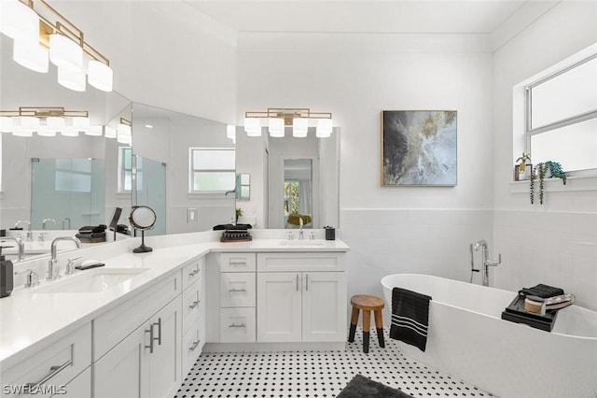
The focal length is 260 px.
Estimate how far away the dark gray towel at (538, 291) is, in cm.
195.6
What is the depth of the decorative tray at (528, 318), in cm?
165.0
